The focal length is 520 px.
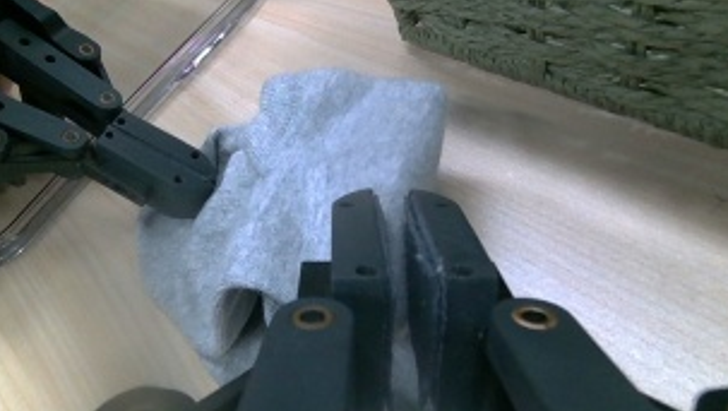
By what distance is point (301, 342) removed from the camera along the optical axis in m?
0.064

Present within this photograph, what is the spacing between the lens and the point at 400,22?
0.193m

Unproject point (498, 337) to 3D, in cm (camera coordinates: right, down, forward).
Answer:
(1.7, 1.7, 6.8)

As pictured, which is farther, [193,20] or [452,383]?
[193,20]

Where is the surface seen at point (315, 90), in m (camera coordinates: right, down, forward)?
(-0.013, -0.032, 0.144)

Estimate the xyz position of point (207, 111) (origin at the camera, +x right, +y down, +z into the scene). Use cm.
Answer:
(-6.8, -4.1, 22.4)

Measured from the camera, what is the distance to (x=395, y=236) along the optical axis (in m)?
0.115

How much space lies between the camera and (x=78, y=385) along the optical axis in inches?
6.88

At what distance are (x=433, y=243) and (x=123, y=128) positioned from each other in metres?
0.131

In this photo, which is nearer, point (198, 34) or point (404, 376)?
point (404, 376)

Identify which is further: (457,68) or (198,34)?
(198,34)

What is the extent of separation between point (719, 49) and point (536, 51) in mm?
49

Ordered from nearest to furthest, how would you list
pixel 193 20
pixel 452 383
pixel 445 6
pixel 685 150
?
1. pixel 452 383
2. pixel 685 150
3. pixel 445 6
4. pixel 193 20

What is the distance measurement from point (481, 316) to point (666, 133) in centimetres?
10.4

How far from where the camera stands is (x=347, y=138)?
5.44 inches

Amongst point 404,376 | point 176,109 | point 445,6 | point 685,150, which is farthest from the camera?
point 176,109

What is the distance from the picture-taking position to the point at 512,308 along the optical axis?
0.073 m

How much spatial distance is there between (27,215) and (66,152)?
88 millimetres

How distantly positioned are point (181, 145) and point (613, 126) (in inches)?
5.44

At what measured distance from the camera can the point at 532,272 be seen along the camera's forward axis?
0.463ft

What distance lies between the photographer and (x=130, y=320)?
0.181 m

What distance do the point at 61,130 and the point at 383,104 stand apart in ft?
0.343

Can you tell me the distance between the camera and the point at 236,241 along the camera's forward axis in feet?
0.476
